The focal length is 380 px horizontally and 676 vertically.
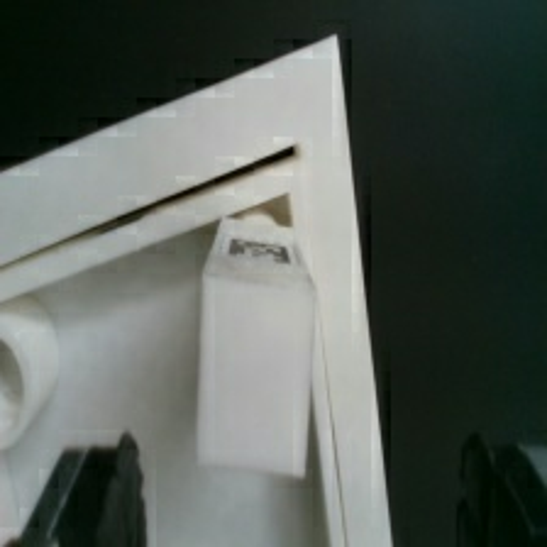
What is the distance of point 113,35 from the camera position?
0.17 m

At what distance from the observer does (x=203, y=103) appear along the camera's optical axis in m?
0.15

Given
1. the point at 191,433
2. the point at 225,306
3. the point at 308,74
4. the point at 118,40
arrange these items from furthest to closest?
the point at 191,433 → the point at 118,40 → the point at 308,74 → the point at 225,306

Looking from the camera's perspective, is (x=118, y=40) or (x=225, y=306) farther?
(x=118, y=40)

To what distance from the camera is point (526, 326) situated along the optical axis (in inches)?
7.92

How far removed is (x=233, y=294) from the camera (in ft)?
0.33

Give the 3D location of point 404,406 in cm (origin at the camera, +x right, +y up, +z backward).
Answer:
(6.6, -4.1, -20.2)

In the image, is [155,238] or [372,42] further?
[372,42]

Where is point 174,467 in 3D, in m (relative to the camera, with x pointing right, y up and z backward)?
(-0.053, -0.058, -0.199)

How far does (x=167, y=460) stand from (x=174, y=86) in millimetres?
105

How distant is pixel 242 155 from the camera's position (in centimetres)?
15.7

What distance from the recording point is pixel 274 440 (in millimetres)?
104

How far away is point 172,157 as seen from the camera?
155 mm

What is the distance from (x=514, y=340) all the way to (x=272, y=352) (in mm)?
160

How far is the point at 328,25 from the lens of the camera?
18.0cm

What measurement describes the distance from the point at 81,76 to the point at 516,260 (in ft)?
0.71

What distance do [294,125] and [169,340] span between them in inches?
3.43

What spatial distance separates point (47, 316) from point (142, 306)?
0.147 feet

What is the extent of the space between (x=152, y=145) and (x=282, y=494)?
120 mm

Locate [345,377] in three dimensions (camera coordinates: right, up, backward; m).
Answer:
(0.030, -0.027, -0.172)

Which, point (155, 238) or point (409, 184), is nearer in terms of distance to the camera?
point (155, 238)

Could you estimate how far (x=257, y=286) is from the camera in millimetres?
101

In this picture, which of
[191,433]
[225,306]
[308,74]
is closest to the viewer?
[225,306]
